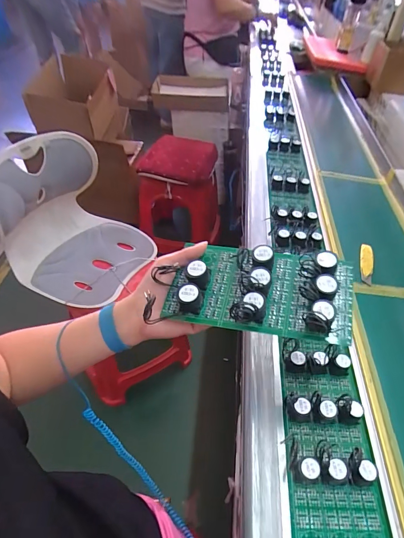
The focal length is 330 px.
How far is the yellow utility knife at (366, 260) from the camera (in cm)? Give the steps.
Edges: (366, 244), (366, 277)
Actual span across the line of sight ≈ 6.1 cm
Span in pixels = 277 - 244 = 33 px
Depth = focal length · actual span / span in pixels = 330 · 6.1 / 33 = 61.0 cm
